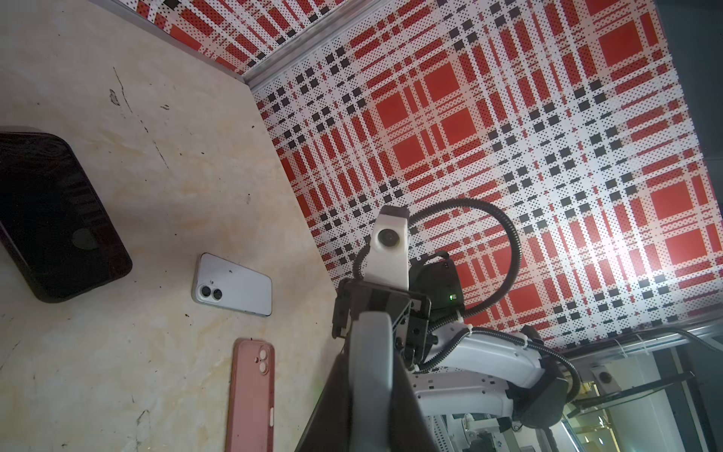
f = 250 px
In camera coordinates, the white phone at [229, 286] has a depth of 40cm.
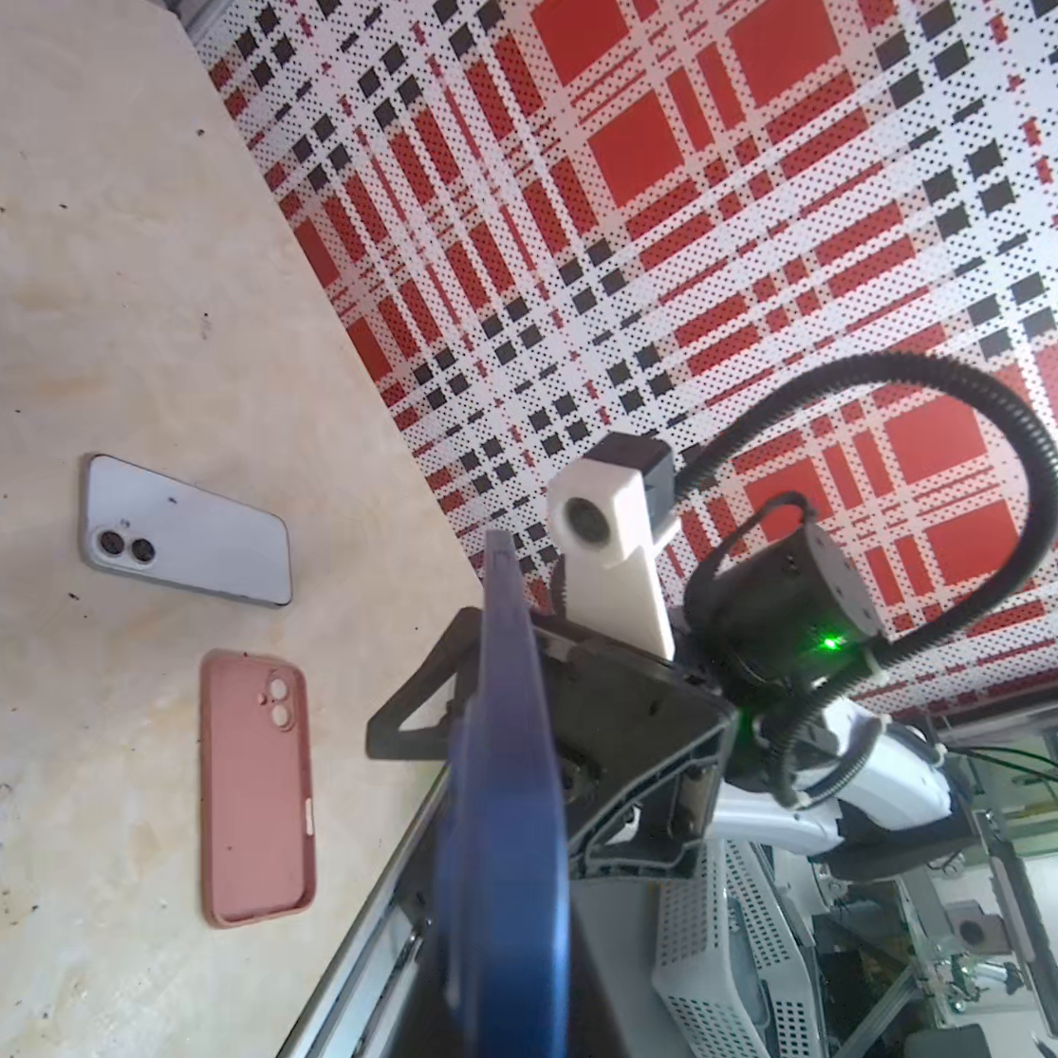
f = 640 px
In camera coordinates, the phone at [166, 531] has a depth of 41cm.
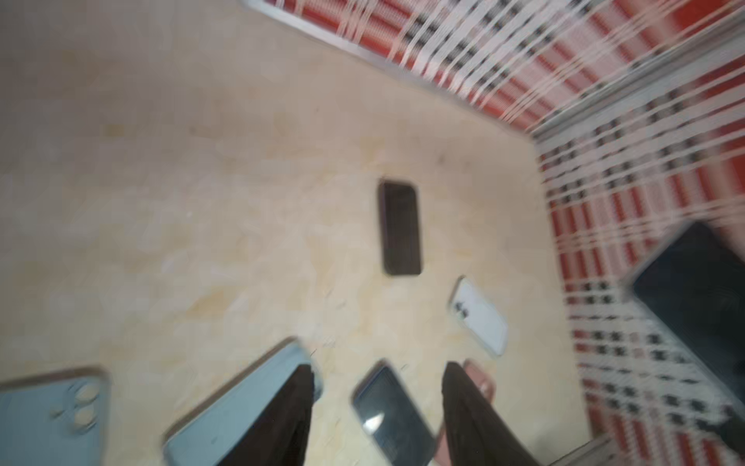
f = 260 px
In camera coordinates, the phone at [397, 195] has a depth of 44cm.
